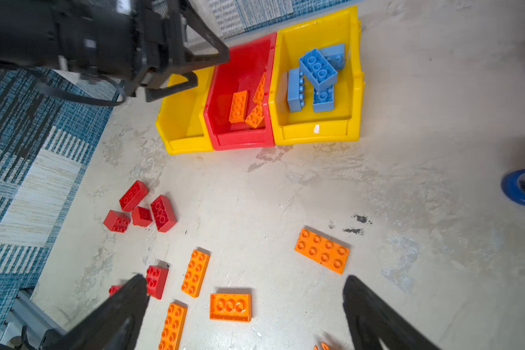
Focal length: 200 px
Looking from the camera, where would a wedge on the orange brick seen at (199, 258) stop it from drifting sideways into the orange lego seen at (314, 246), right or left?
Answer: right
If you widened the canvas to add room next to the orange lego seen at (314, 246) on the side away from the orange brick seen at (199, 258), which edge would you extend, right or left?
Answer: right
